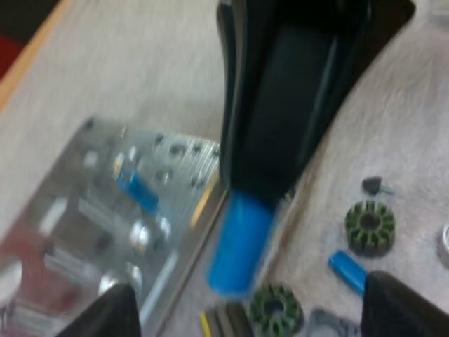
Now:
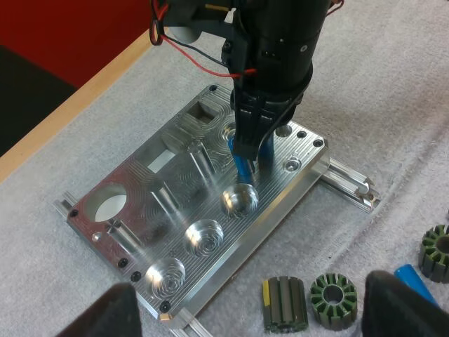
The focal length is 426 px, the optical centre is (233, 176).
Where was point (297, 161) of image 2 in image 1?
[201, 176]
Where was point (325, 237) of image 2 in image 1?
hidden
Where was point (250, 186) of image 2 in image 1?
[158, 218]
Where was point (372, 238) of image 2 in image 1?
[298, 233]
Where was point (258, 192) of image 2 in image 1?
[169, 220]
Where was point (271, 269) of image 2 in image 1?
[206, 299]
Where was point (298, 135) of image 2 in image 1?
[195, 149]
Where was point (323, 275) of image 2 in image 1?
[260, 289]
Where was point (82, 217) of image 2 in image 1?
out of view
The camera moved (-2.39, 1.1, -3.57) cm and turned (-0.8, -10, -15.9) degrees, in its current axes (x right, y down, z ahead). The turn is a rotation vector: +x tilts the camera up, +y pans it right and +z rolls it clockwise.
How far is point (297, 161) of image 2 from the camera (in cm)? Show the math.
In image 1: (201, 176)
Lens distortion: small
Without the rotation = (201, 176) rotated by (0.8, 10, 15.9) degrees = (277, 172)
Shift in x = 277 - 297 = -20 px
Pixels from centre = 277 - 233 = 44 px
Depth = (focal length × move right - pixels from centre × move ahead) / shift = (426 × (-2.39) - 44 × (-3.57)) / (-20) = (-1018.14 - (-157.08)) / (-20) = -861.06 / (-20) = 43.1 cm
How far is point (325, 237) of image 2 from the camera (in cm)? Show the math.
In image 1: hidden, so can't triangulate
Estimated depth ≈ 42.9 cm
